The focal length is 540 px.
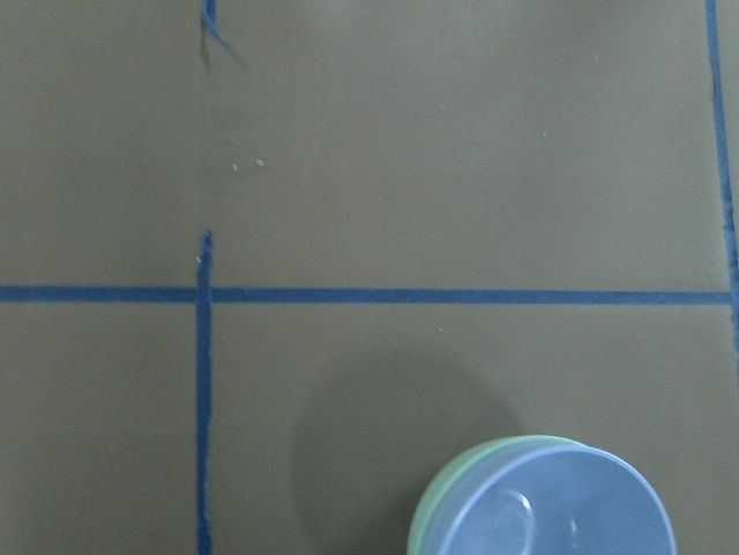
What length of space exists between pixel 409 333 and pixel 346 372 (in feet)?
0.162

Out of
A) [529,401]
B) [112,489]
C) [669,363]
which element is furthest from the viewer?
[669,363]

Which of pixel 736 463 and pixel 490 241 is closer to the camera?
pixel 490 241

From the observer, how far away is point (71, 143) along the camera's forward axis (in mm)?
329

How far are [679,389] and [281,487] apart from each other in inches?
11.71

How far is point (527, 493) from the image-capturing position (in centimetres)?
34.8

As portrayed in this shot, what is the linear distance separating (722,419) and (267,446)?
0.338 m

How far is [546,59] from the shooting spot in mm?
402

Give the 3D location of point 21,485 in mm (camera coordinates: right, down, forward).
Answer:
(-201, 118, 307)

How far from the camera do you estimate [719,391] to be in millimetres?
406

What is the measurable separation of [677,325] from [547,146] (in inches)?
6.57

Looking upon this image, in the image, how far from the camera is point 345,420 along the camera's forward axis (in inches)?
13.65

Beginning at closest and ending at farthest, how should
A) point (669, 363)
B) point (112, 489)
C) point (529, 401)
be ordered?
point (112, 489)
point (529, 401)
point (669, 363)

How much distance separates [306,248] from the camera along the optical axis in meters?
0.352

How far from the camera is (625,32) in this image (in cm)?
41.9

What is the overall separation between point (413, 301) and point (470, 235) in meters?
0.062

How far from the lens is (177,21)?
34.8 cm

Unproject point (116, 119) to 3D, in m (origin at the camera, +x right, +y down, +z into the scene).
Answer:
(-0.159, -0.100, 0.336)

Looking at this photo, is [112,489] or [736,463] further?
[736,463]

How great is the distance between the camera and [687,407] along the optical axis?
399 millimetres

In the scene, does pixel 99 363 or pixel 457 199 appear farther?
pixel 457 199

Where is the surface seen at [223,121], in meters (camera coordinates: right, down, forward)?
(-0.095, -0.103, 0.349)

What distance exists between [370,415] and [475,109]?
0.746 feet
